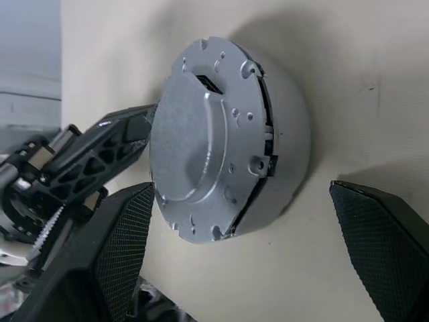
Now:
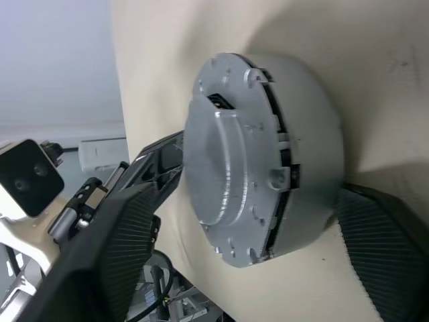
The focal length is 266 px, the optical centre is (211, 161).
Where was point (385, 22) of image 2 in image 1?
[362, 51]
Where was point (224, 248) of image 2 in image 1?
[182, 225]
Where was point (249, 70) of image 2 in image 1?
[245, 60]
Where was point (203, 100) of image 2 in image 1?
[191, 79]
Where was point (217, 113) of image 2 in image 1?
[207, 94]
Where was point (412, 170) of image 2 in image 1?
[359, 176]
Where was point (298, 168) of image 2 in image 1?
[275, 158]
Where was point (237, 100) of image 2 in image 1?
[227, 86]
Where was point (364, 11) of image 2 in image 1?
[348, 37]
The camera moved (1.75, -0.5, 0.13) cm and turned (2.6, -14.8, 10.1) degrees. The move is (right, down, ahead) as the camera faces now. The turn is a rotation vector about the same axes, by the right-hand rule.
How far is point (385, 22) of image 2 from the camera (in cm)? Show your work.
Match in image 1: (362, 51)
Lens distortion: small
Corrected for the turn = (362, 51) rotated by (-2.6, 14.8, -10.1) degrees = (439, 9)
Disparity in x = 439 − 385 = 54 px
Pixels from centre = 439 − 211 = 228 px
Depth = (focal length × move right − pixels from centre × move ahead) ÷ disparity = (266 × 1.75 − 228 × 0.13) ÷ 54 = (465.5 − 29.64) ÷ 54 = 435.86 ÷ 54 = 8.1 cm
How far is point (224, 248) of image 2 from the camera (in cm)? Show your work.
Match in image 1: (182, 225)
Lens distortion: small
Corrected for the turn = (182, 225) rotated by (-2.6, 14.8, -10.1) degrees = (264, 237)
Disparity in x = 264 − 224 = 40 px
Pixels from centre = 264 − 211 = 53 px
Depth = (focal length × move right − pixels from centre × move ahead) ÷ disparity = (266 × 1.75 − 53 × 0.13) ÷ 40 = (465.5 − 6.89) ÷ 40 = 458.61 ÷ 40 = 11.5 cm
